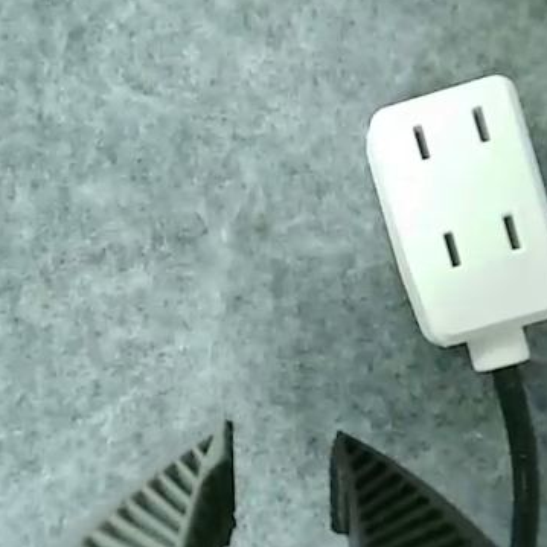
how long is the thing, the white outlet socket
44mm

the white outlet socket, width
28mm

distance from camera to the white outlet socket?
123mm

